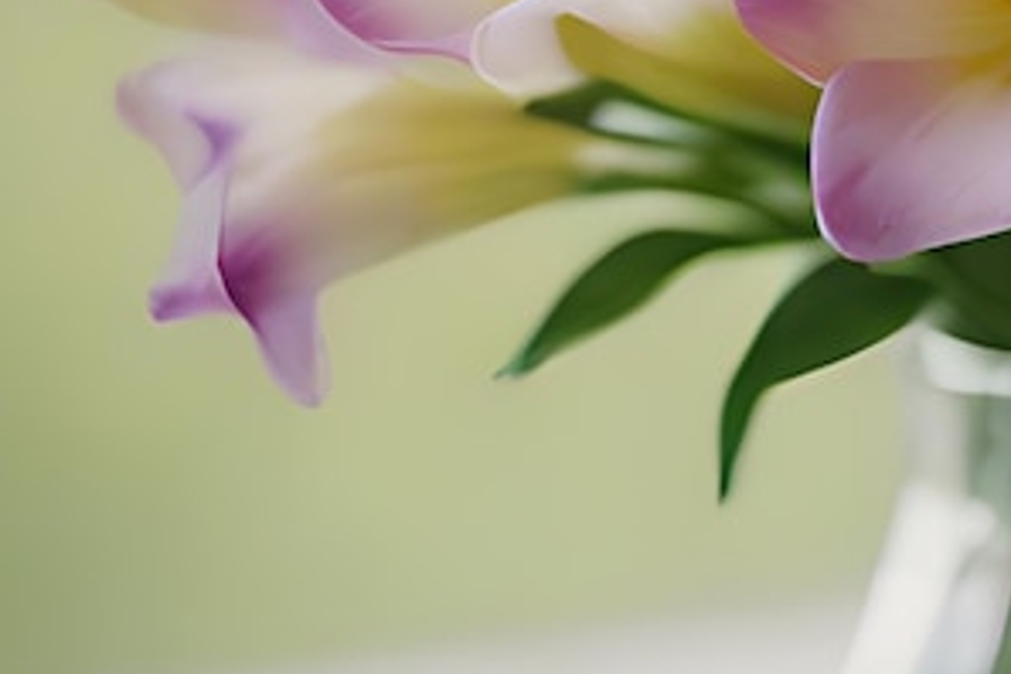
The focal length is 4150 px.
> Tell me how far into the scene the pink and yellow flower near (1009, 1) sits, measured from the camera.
18 inches.
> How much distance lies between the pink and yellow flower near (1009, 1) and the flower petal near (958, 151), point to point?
1 inch.
